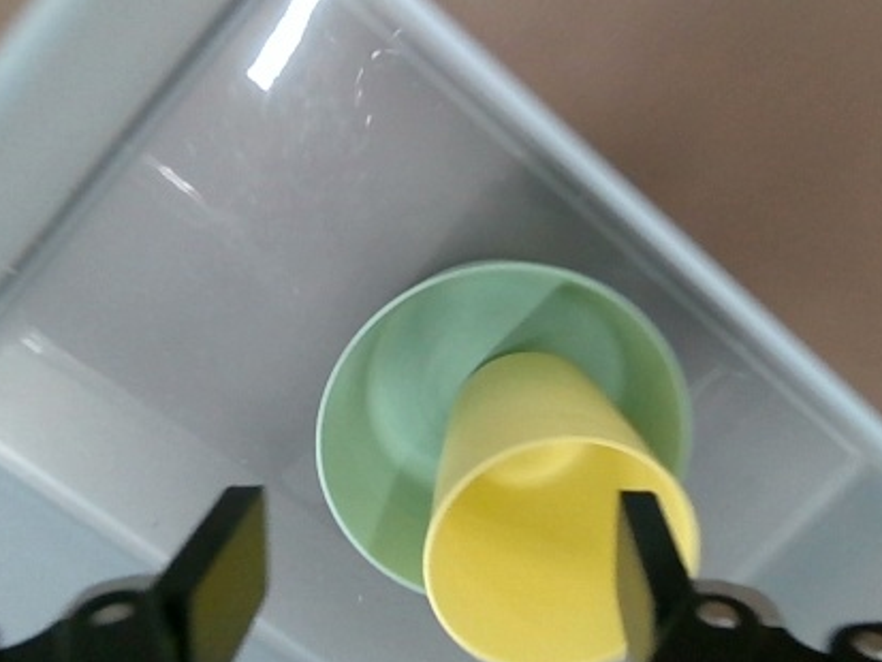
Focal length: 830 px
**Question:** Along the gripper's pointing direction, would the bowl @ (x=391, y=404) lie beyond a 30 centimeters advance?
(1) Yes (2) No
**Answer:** (2) No

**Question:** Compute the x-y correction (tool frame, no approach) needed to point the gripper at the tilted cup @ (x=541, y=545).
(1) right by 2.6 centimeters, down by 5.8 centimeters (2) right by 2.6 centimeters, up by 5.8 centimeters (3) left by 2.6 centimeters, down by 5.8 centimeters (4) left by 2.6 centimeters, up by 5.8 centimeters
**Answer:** (1) right by 2.6 centimeters, down by 5.8 centimeters

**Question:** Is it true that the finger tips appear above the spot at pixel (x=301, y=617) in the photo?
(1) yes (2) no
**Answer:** (1) yes

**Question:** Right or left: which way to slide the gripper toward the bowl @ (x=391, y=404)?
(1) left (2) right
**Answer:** (1) left

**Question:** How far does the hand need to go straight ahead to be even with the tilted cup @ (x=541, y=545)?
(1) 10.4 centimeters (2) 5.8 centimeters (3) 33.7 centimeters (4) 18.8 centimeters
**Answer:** (1) 10.4 centimeters

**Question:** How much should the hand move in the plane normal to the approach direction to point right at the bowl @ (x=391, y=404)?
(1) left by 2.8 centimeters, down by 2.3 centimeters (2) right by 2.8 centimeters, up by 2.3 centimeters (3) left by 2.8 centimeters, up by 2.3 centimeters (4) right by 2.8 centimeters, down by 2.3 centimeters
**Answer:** (1) left by 2.8 centimeters, down by 2.3 centimeters

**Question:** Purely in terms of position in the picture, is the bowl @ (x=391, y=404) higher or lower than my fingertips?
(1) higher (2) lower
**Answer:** (1) higher

